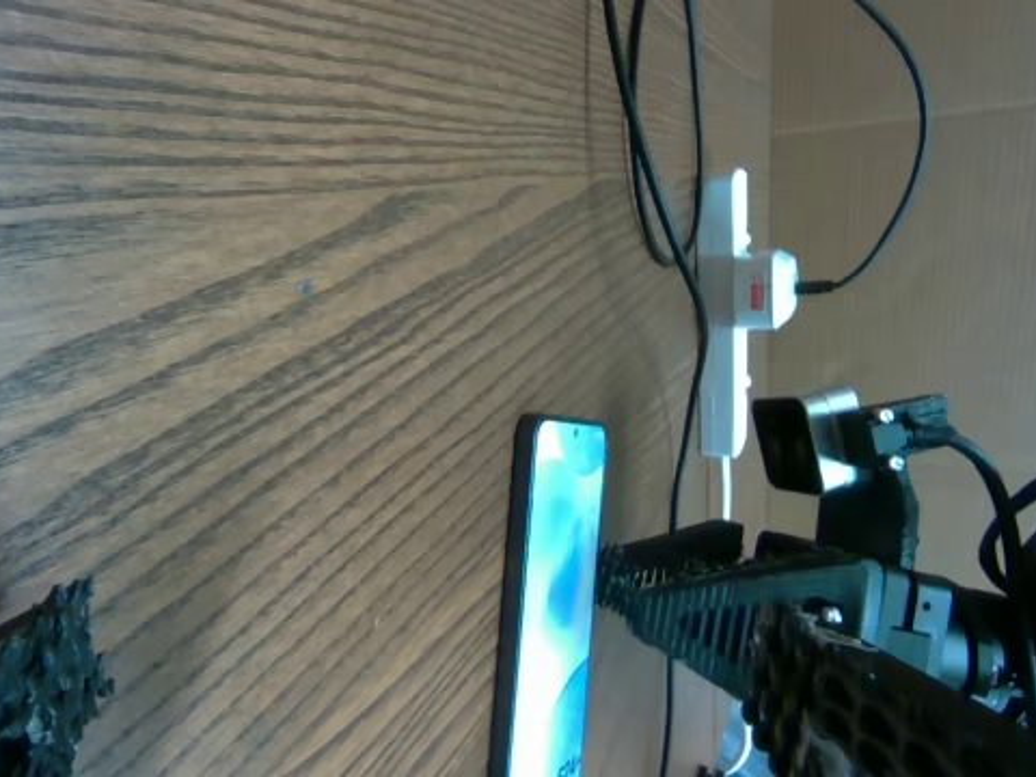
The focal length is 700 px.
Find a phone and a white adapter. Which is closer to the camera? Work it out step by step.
Phone: pixel (562, 443), depth ≈ 26.2 cm
White adapter: pixel (747, 281), depth ≈ 46.0 cm
Compare the depths: 26.2 < 46.0
Closer: phone
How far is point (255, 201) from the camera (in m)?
0.141
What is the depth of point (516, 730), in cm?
24.5
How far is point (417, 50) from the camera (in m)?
0.187
